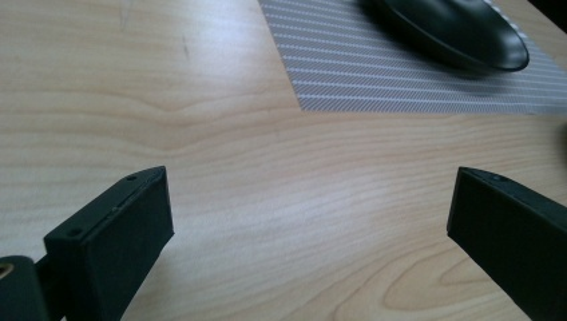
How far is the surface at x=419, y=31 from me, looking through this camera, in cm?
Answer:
It's roughly 25.3 cm from the lens.
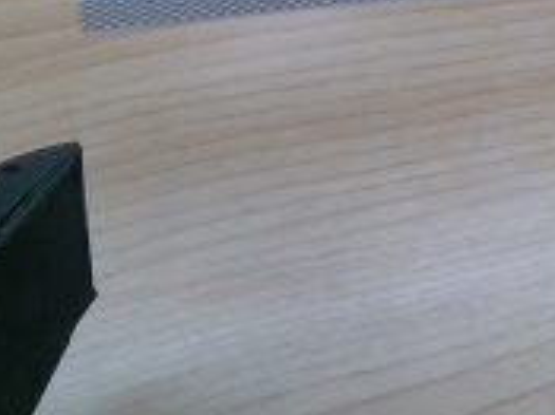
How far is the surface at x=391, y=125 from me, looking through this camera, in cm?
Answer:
It's roughly 16.7 cm from the lens.
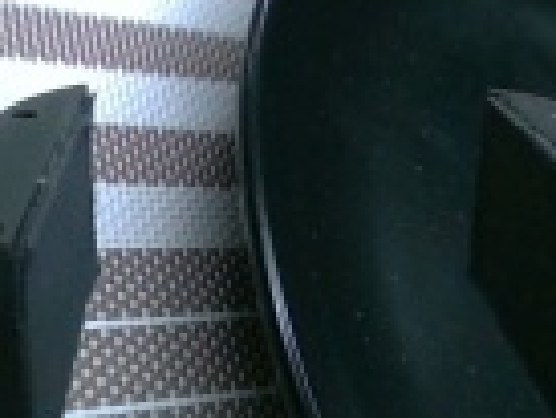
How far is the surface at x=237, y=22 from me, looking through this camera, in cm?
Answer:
It's roughly 17.8 cm from the lens.
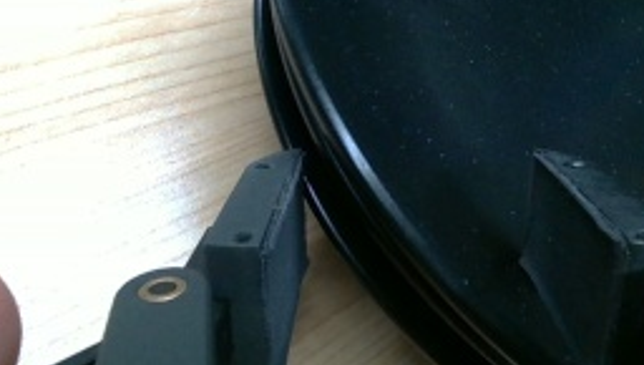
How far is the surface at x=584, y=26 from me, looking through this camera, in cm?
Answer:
It's roughly 18.6 cm from the lens.
